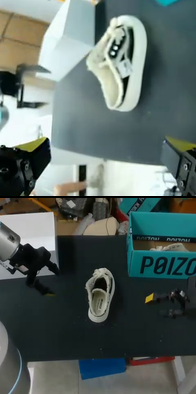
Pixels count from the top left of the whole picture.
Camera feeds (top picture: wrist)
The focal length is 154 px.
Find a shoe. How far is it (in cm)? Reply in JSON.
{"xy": [121, 63], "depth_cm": 33.0}
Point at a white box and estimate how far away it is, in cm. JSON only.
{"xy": [67, 34], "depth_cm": 51.7}
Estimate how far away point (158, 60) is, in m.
0.326
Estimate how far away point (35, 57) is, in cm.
149.3
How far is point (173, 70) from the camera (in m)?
0.287
